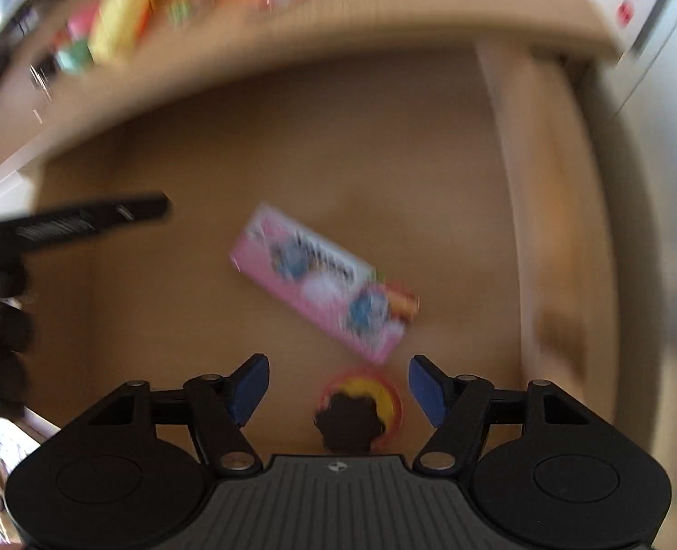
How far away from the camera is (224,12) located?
149mm

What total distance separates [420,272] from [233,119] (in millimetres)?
218

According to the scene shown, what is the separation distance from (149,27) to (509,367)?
35.1 centimetres

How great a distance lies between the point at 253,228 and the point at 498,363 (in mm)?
197

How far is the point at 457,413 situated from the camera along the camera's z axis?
0.072 m

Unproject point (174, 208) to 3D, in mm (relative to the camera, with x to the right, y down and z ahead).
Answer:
(-151, -63, 284)

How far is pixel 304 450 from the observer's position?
0.764 ft

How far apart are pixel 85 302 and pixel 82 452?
327 millimetres

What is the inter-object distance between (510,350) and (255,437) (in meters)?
0.203

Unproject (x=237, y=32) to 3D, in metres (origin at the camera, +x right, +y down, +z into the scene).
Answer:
(-0.055, -0.132, 0.144)

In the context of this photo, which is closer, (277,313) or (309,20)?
(309,20)

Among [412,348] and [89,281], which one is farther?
[89,281]

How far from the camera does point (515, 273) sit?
216 mm

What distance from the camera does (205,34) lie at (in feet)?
0.490

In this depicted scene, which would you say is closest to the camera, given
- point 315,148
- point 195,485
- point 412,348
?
point 195,485

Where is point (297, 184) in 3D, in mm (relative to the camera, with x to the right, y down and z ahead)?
(-32, -71, 260)

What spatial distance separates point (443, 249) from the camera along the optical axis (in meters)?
0.229

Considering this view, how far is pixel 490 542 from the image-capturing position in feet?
0.117

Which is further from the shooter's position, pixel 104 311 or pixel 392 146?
pixel 104 311

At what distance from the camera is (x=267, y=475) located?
5.2 centimetres

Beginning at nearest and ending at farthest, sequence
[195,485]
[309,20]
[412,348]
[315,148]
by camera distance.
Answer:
[195,485], [309,20], [412,348], [315,148]

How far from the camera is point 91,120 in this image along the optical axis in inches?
6.88

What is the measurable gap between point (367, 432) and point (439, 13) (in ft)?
0.798
